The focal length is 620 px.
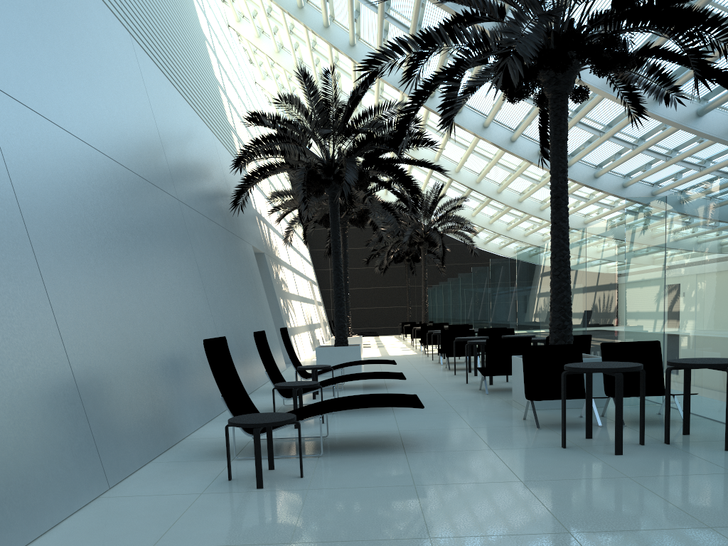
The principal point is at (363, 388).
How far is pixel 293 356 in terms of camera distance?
11372 mm

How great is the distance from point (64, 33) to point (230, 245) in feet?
20.8

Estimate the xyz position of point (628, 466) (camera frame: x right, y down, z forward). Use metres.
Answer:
(2.16, 0.64, 5.07)

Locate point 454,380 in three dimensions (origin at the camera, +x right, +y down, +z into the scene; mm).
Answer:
(1740, -147, 11896)

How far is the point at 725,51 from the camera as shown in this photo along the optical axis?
7.85 m

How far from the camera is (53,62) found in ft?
20.2

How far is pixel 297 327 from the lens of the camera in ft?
69.3

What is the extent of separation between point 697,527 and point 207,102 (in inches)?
575

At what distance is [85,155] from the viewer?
634 centimetres

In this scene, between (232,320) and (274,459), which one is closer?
(274,459)

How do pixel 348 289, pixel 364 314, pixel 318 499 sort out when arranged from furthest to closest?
pixel 364 314 > pixel 348 289 > pixel 318 499

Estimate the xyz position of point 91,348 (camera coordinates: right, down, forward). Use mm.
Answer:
(-2344, -341, 5329)

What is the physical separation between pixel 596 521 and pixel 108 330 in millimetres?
4498

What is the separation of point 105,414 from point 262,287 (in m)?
10.9

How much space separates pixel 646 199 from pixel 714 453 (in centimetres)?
381

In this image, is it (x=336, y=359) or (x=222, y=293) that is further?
(x=336, y=359)

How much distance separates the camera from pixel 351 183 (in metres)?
12.2

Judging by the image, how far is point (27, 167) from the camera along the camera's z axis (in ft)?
16.5

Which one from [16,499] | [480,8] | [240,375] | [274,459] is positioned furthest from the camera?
[240,375]

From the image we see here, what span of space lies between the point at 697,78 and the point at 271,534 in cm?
660

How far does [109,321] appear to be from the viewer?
585cm

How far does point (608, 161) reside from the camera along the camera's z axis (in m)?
18.9

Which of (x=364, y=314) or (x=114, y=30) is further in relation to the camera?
(x=364, y=314)
